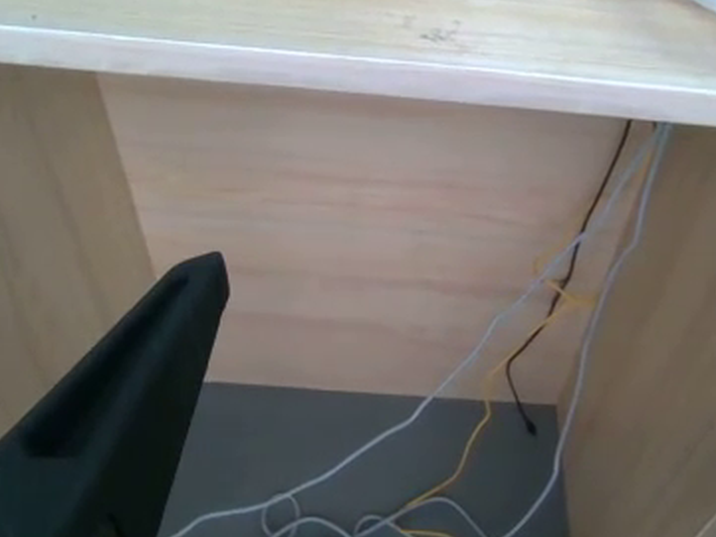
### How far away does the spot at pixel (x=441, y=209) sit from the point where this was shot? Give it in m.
~0.998 m

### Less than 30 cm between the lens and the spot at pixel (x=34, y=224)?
no

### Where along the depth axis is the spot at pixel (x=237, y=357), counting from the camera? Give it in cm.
~128.6 cm

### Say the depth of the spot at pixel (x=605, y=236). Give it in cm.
~98.6 cm

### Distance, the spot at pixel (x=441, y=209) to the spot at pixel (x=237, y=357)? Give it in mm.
~522 mm

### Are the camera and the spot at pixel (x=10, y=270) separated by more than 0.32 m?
yes

